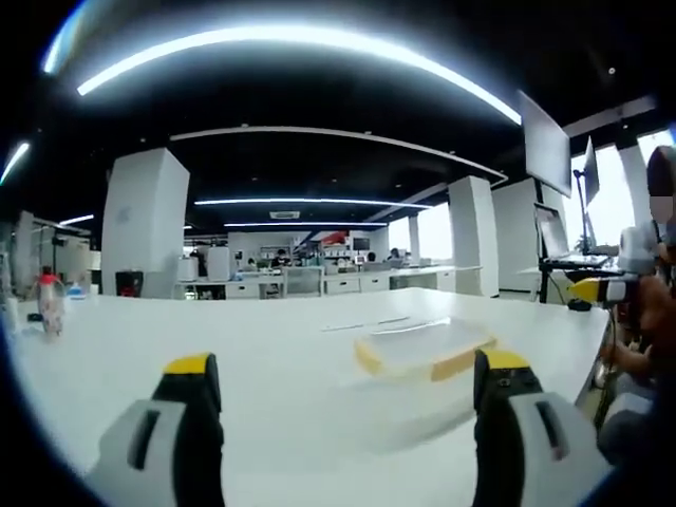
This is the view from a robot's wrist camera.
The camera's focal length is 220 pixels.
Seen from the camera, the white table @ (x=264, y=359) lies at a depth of 15 inches.
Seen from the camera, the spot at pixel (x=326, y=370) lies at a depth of 14 inches.
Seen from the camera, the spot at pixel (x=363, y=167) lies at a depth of 150 inches.
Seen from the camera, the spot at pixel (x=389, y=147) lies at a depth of 124 inches.
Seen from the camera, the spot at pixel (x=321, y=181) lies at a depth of 168 inches.
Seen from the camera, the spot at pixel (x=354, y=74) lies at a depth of 67 inches.
